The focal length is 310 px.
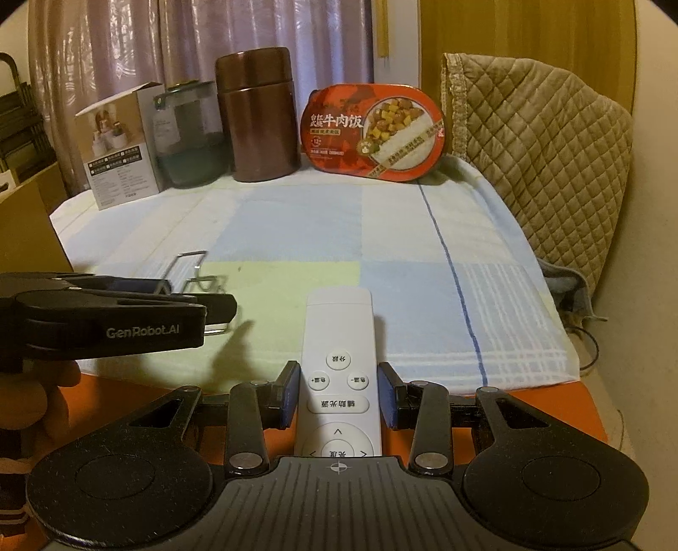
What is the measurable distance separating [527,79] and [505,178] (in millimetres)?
181

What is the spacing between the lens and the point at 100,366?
186 millimetres

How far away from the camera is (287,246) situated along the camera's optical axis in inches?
11.37

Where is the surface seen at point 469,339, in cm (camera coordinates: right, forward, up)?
(8.5, 19.2, -3.0)

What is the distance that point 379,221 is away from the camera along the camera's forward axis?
0.315m

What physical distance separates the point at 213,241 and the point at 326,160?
21.0 cm

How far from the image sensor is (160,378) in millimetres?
180

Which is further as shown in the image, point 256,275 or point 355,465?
point 256,275

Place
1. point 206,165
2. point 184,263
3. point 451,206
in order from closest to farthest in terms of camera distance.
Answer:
1. point 184,263
2. point 451,206
3. point 206,165

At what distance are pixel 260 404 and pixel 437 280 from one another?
0.608 ft

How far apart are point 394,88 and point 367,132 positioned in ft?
0.230

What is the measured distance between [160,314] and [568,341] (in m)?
0.256

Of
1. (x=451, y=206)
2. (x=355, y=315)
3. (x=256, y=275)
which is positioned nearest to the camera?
(x=355, y=315)

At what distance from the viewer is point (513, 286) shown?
0.753 ft

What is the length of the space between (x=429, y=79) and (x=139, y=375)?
54.4 centimetres

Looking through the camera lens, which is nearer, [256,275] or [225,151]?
[256,275]

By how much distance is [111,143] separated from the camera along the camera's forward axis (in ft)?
1.195

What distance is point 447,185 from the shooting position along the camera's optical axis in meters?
0.375

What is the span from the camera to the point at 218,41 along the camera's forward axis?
94.1 cm

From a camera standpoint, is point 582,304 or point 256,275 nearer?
point 256,275

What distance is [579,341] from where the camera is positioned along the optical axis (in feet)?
1.817

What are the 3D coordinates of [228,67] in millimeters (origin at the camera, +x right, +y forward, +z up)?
(-149, 334, 308)

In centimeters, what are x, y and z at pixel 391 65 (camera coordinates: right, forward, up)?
(13.4, 64.0, 57.1)
